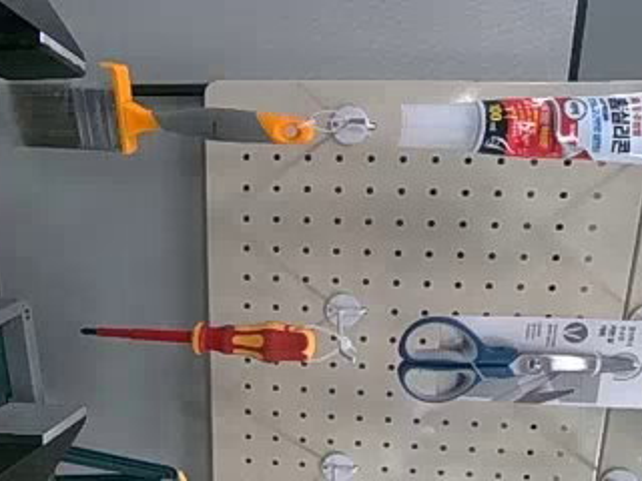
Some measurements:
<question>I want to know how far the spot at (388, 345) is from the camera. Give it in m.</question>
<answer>0.429 m.</answer>
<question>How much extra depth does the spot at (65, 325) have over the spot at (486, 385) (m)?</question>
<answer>0.127 m.</answer>
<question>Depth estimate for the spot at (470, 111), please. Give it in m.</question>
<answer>0.298 m.</answer>
